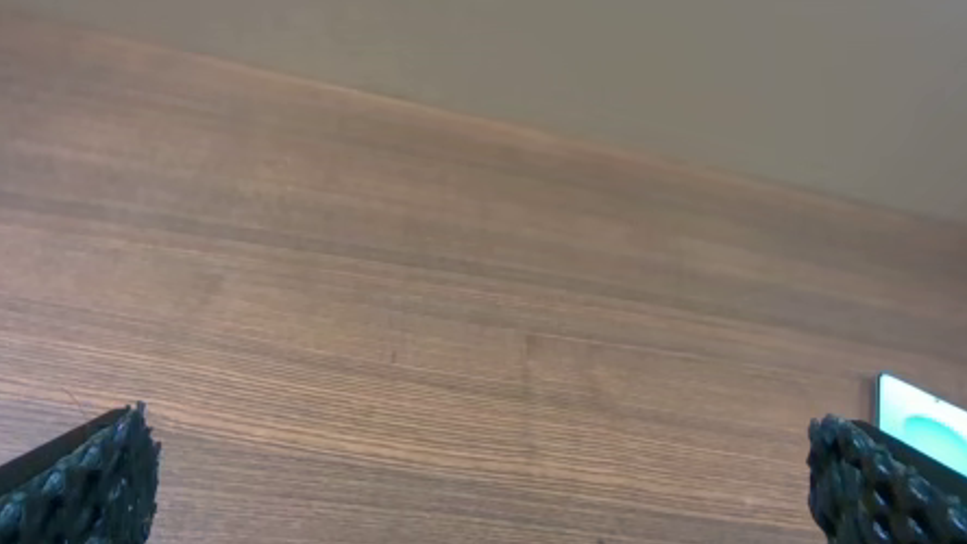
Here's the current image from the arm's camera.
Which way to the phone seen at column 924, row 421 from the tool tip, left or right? right
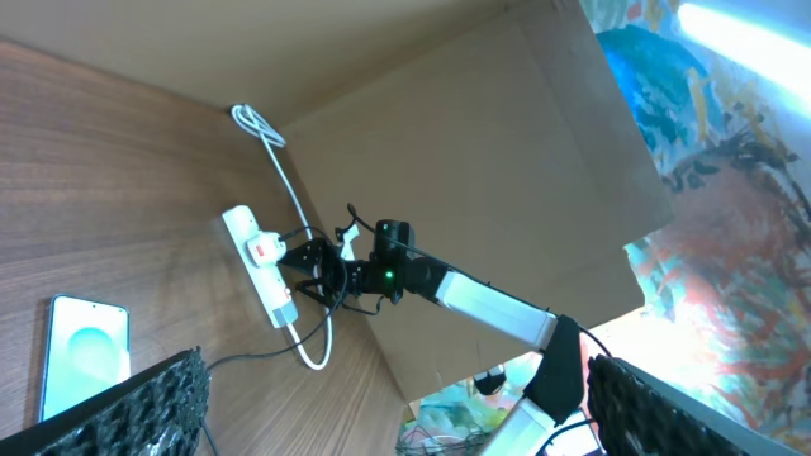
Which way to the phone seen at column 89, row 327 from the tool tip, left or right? left
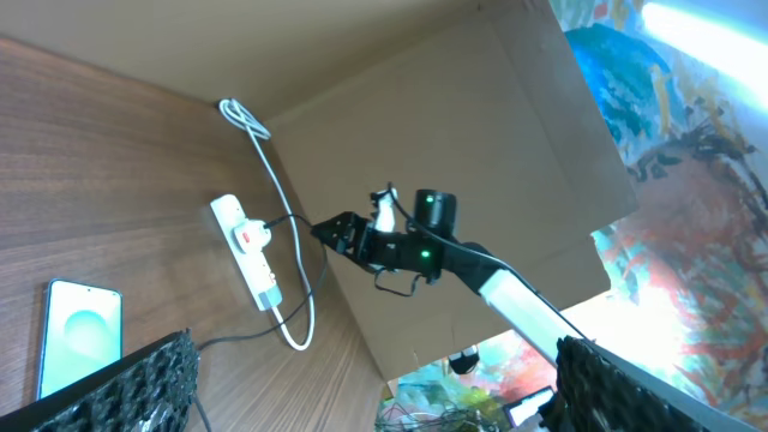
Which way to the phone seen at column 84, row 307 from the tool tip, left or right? left
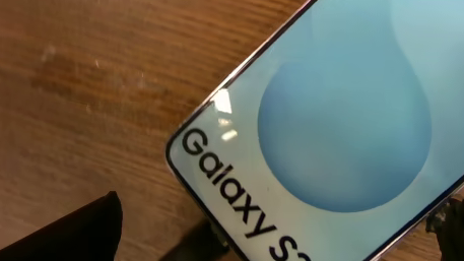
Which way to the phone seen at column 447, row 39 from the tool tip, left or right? right
